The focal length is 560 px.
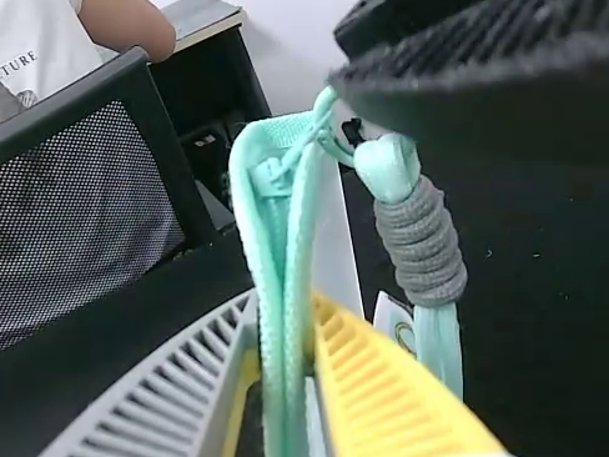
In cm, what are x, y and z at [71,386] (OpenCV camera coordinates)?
(-21.1, 14.3, 52.0)

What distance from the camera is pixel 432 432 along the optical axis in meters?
0.091

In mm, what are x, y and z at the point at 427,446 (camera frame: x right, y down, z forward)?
(19, 34, 88)

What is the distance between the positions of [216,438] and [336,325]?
0.120 feet

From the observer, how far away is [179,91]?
4.810 ft

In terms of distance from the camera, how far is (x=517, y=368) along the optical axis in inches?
13.01

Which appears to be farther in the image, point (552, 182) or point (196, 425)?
point (552, 182)

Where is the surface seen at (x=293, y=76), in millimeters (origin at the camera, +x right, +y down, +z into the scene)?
(-31, -437, 1619)

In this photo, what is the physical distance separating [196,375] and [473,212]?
395 mm

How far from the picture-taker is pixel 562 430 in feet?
0.953

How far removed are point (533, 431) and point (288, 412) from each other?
22.4 cm

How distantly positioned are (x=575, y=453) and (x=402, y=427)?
232 mm

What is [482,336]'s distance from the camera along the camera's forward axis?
360 millimetres

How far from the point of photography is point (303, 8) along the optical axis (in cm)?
152.5

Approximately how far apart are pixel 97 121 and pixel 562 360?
501 mm

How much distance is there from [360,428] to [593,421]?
245 mm

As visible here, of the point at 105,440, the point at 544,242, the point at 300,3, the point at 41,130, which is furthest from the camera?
the point at 300,3

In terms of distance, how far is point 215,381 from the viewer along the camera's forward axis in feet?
0.343

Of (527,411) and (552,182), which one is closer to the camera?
(527,411)

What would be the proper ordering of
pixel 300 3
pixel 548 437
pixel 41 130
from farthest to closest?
pixel 300 3, pixel 41 130, pixel 548 437

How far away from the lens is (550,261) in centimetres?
38.4

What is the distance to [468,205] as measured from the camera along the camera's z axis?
476 mm
